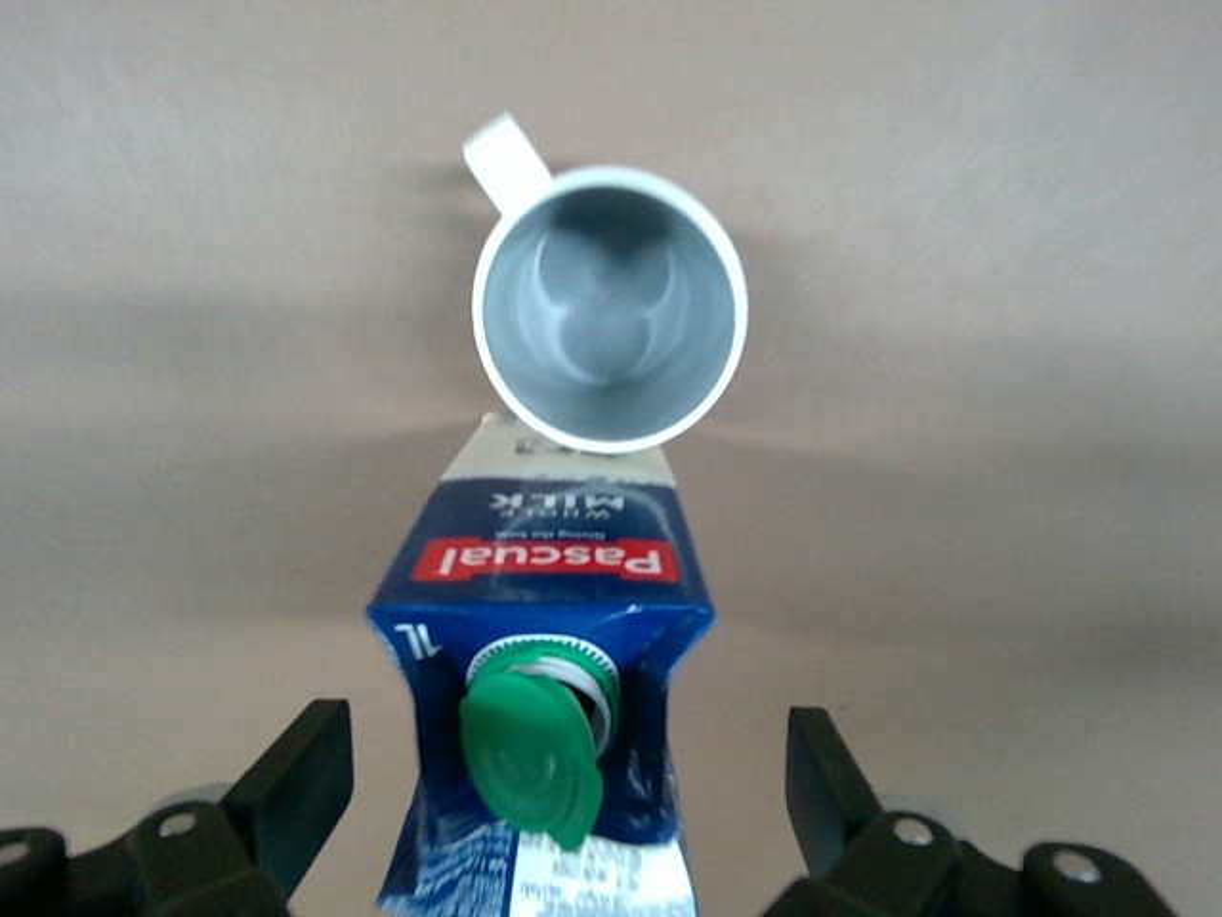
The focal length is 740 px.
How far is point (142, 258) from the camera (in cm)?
30.2
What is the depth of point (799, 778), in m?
0.141
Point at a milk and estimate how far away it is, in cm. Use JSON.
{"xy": [547, 650], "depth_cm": 14.6}
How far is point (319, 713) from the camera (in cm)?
14.1
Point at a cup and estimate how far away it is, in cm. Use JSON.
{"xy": [606, 310], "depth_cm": 30.7}
